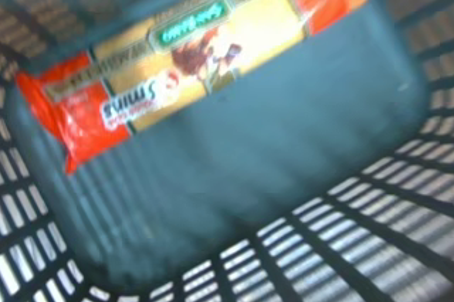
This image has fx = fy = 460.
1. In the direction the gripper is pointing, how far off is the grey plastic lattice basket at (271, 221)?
25.0 centimetres
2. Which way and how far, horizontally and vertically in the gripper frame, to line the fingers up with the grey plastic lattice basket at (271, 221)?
Right 5.1 centimetres; down 22.1 centimetres
